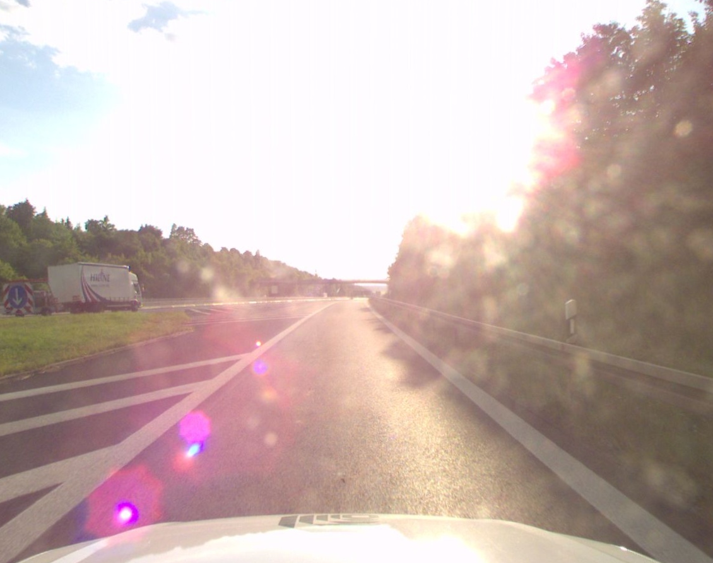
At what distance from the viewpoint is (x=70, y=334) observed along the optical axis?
17.7m

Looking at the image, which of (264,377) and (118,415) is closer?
(118,415)

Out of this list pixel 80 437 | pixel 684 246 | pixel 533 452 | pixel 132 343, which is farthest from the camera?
pixel 132 343

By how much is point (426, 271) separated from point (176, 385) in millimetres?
44756

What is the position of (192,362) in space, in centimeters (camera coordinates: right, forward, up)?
(-342, 1239, -165)

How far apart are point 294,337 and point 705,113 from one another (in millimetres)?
11813

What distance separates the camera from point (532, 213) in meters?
23.0

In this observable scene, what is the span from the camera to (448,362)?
12.4 m

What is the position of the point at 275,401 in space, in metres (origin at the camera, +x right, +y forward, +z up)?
(-1.09, 7.97, -1.56)

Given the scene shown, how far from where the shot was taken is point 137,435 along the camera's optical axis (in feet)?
20.0

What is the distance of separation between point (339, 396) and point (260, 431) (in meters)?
2.20

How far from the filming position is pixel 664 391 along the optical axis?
18.3 feet

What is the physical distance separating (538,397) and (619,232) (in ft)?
34.4

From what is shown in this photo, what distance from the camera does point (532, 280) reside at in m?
23.8

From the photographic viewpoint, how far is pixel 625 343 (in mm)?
12393

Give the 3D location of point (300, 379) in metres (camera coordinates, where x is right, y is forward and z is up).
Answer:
(-0.94, 9.87, -1.58)

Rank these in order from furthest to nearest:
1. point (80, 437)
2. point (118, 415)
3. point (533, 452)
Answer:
point (118, 415) > point (80, 437) > point (533, 452)

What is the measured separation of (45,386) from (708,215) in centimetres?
1309

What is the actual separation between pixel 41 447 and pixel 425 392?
16.4ft

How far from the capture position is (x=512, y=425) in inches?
264

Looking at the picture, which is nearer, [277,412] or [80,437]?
[80,437]

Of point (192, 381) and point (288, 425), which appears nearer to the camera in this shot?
point (288, 425)

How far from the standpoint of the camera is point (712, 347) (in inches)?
393
